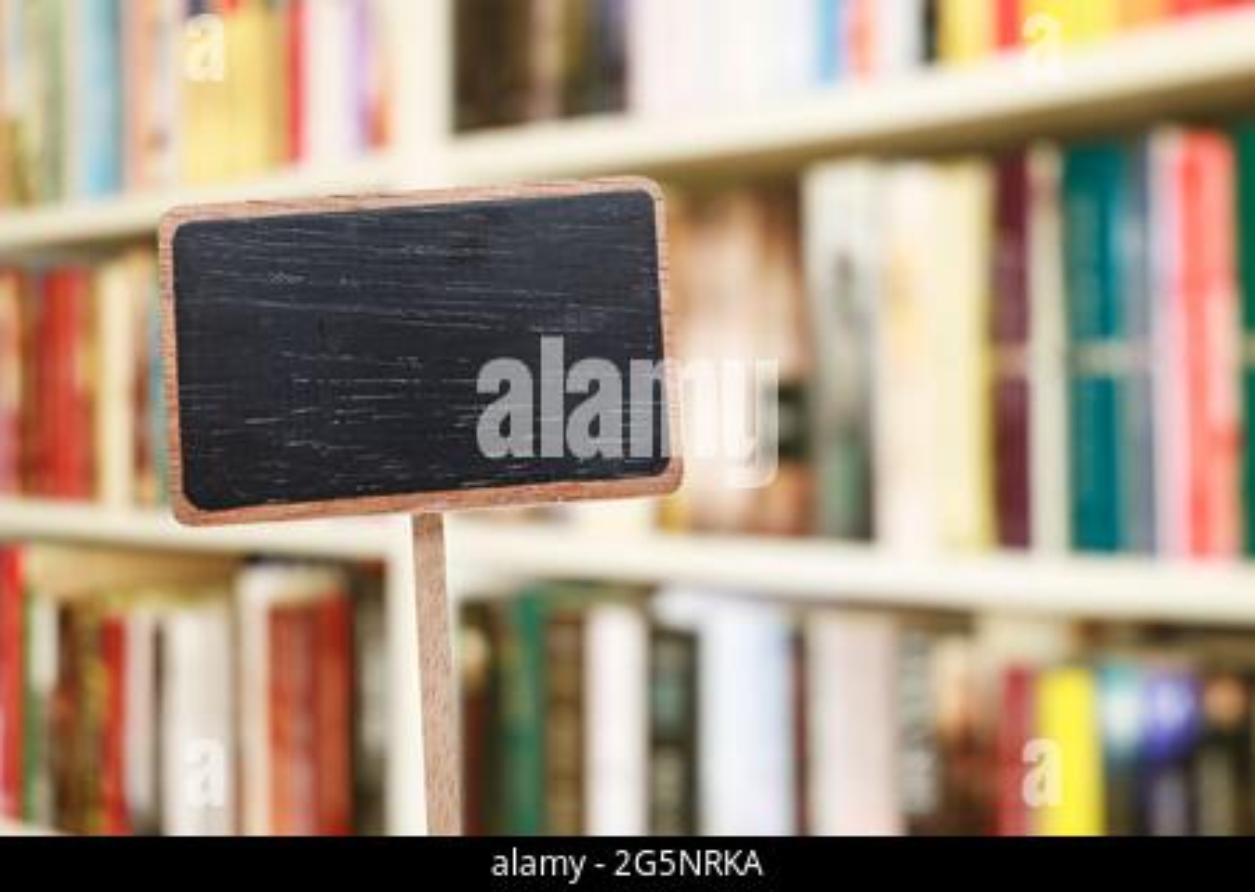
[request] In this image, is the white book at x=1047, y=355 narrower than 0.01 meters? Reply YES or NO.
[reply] NO
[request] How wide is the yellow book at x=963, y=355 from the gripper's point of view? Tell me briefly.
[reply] 0.03 meters, roughly.
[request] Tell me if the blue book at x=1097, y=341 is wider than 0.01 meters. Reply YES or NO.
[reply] YES
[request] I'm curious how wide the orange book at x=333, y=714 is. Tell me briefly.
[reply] About 0.02 meters, judging by the image.
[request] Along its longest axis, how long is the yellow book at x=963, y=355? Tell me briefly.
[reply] Around 0.22 meters, longest side.
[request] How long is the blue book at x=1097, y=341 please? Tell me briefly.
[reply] It comes to about 0.22 meters.
